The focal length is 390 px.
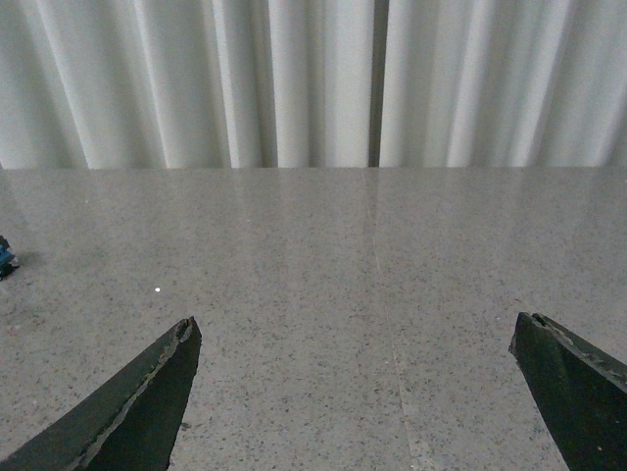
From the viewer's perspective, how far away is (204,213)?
1.724 ft

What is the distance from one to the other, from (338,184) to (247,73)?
23.8 centimetres

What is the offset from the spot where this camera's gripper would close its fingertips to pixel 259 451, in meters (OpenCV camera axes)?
(-0.042, 0.108, 0.138)

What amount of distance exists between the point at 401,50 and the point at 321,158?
0.720 ft

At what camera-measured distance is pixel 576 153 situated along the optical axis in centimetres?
66.7

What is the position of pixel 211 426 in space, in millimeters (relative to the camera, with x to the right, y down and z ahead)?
(-67, 122, 254)

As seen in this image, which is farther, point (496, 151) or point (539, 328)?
point (496, 151)

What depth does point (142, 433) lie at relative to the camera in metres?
0.07

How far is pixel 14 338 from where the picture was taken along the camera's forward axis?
0.33 meters

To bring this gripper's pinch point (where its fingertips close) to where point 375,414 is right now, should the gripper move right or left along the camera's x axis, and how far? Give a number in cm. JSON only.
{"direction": "right", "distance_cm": 3.3}

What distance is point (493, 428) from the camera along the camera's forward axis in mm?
249

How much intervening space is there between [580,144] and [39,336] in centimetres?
80.2

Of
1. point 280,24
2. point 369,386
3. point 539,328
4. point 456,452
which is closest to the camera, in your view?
point 539,328

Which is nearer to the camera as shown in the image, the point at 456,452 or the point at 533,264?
the point at 456,452

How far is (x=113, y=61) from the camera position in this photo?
0.64m

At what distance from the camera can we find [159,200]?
0.56m

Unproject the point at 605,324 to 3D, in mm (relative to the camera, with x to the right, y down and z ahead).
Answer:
(250, 72, 330)

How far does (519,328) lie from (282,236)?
379 millimetres

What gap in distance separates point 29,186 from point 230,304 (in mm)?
478

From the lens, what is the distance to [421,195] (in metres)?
0.57

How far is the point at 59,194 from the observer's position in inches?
23.15

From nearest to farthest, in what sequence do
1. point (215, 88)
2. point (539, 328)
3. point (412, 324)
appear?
point (539, 328) < point (412, 324) < point (215, 88)

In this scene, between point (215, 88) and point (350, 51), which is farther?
point (215, 88)

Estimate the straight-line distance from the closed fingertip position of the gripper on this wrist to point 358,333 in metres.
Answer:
0.23

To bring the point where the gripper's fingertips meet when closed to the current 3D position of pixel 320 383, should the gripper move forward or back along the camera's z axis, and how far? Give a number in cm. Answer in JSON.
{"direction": "forward", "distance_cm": 18.2}

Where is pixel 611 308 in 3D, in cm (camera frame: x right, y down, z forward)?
(26.8, 6.2, 34.7)

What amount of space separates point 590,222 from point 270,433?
1.538 feet
